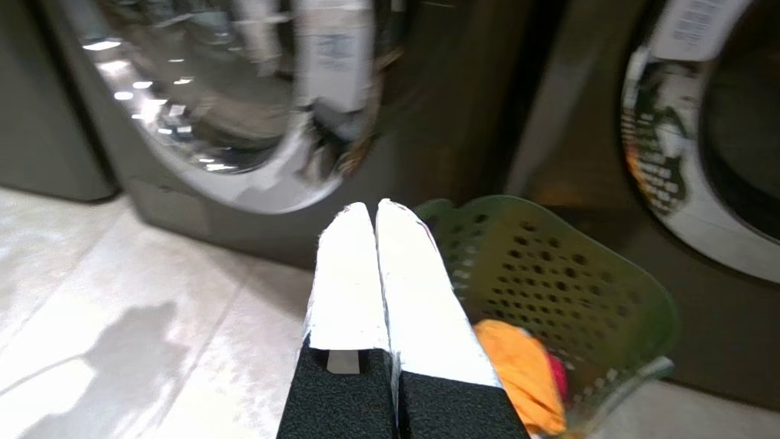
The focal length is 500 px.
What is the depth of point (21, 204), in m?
1.11
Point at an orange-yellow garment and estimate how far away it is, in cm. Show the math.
Pixel: (516, 352)
Endpoints: (499, 321), (559, 433)
Span in pixels = √((559 − 499)² + (433 − 321)²) = 127 px
Real span ≈ 19.4 cm
Depth = focal length × real span ÷ span in pixels = 500 × 19.4 ÷ 127 = 76.4 cm
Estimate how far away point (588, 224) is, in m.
0.68
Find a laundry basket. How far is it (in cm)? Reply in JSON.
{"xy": [536, 277], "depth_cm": 74.3}
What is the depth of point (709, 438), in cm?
79.5
